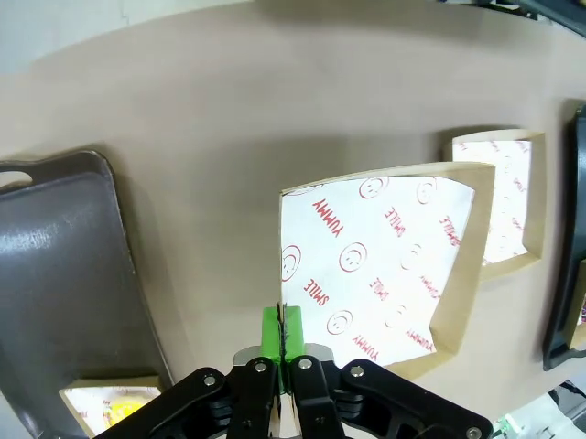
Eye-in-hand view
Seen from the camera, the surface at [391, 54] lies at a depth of 25.9 cm.
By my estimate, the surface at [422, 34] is 25.6 cm from the camera.
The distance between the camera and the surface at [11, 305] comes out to 27.0 cm.
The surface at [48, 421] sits 31.6 cm from the camera.
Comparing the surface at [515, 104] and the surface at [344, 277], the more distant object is the surface at [515, 104].
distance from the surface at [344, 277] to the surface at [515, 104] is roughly 28.8 cm
